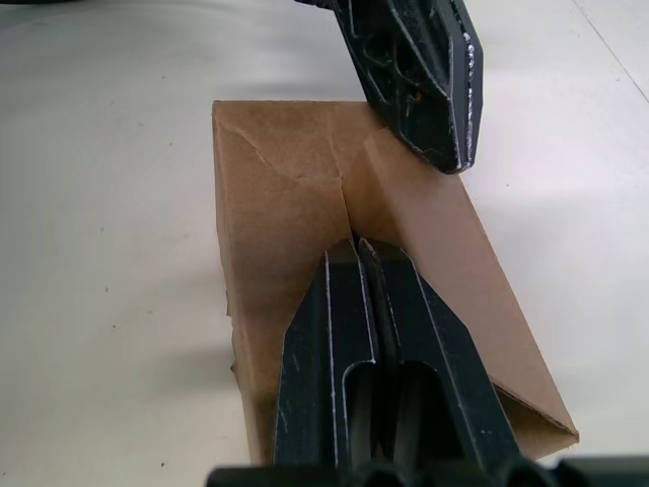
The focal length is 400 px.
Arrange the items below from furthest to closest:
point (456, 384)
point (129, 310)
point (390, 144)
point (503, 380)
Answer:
point (129, 310) > point (390, 144) > point (503, 380) > point (456, 384)

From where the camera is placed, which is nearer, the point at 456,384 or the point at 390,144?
the point at 456,384

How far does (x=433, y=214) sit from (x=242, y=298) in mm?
52

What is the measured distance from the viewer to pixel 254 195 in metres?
0.11

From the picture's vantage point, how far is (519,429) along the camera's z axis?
0.266ft

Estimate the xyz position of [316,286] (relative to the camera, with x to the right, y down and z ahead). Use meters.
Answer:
(-0.002, 0.008, 0.073)

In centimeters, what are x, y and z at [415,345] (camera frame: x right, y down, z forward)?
(1.4, 1.6, 6.1)

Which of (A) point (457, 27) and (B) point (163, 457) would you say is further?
(B) point (163, 457)

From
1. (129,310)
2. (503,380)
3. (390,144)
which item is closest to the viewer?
(503,380)

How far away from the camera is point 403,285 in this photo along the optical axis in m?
0.07

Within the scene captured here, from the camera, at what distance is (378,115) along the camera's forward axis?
11.8cm

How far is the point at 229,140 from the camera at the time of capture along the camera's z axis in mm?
112

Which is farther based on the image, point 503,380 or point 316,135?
point 316,135

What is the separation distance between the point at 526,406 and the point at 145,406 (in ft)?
0.40

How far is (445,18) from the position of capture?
0.10 meters

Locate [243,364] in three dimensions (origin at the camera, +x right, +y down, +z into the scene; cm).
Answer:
(-1.7, 2.6, 8.5)

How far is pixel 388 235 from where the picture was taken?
0.319 ft

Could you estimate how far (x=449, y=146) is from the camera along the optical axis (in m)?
0.10

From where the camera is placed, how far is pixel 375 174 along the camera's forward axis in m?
0.10

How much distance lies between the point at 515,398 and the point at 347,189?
0.06 m

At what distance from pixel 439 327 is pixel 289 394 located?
2.6 cm

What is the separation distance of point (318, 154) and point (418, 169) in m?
0.03
